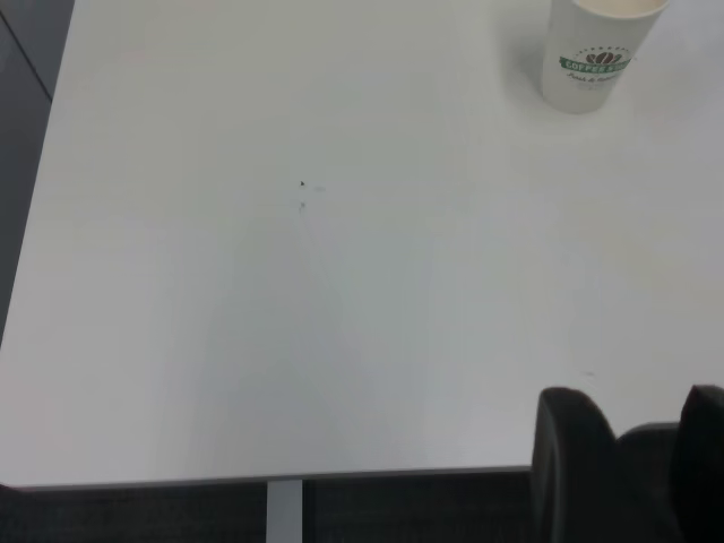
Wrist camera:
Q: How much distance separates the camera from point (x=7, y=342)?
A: 515 millimetres
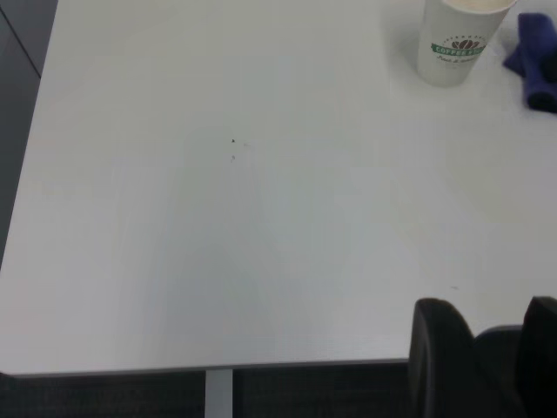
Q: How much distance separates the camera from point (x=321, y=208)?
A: 538 millimetres
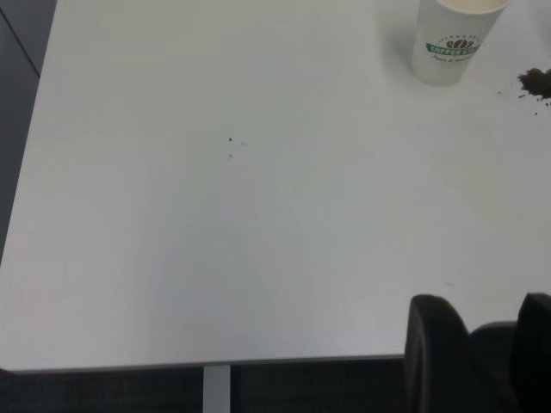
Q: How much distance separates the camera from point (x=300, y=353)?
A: 473 millimetres
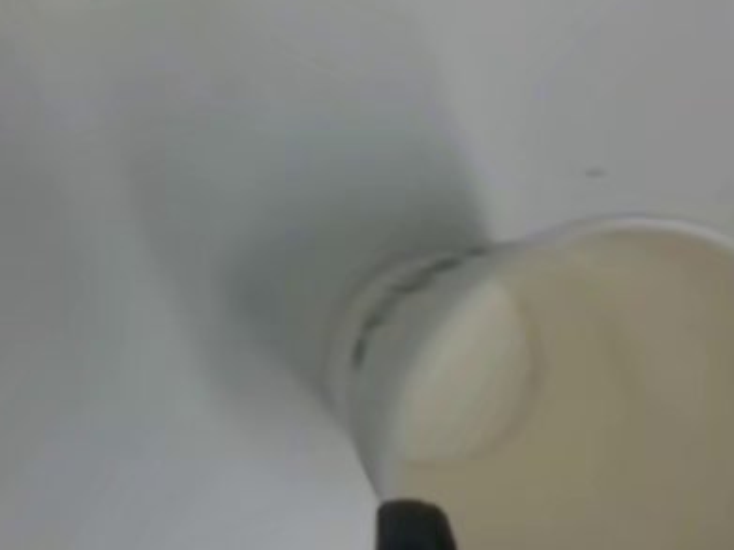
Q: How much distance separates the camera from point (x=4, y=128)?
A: 316 millimetres
